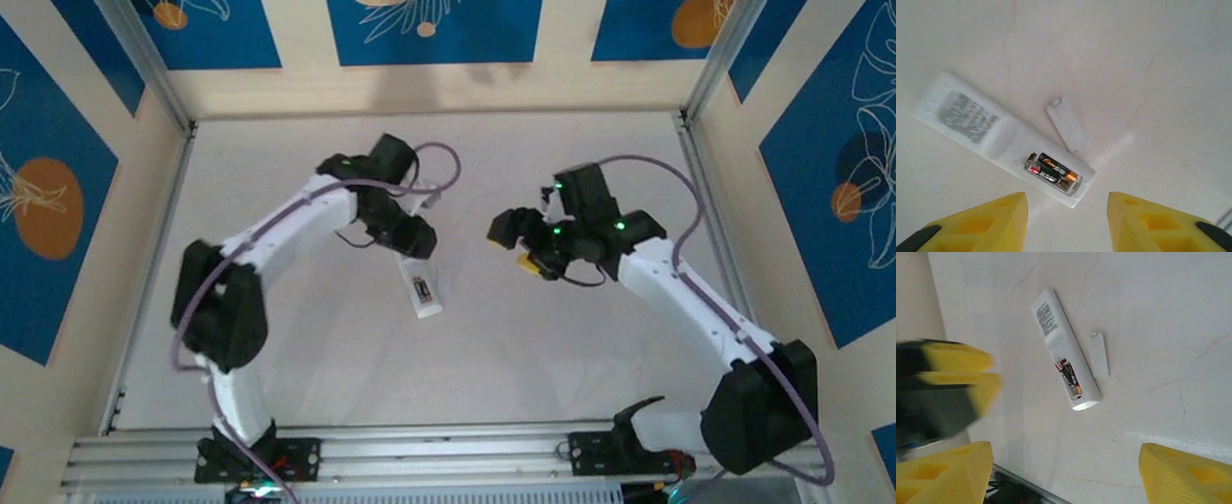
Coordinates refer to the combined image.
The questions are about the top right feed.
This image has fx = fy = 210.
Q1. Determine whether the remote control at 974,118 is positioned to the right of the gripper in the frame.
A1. No.

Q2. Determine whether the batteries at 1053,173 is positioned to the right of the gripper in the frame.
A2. No.

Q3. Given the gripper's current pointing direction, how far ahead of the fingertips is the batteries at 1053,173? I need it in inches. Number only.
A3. 3.9

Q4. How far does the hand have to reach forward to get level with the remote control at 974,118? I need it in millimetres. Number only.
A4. 97

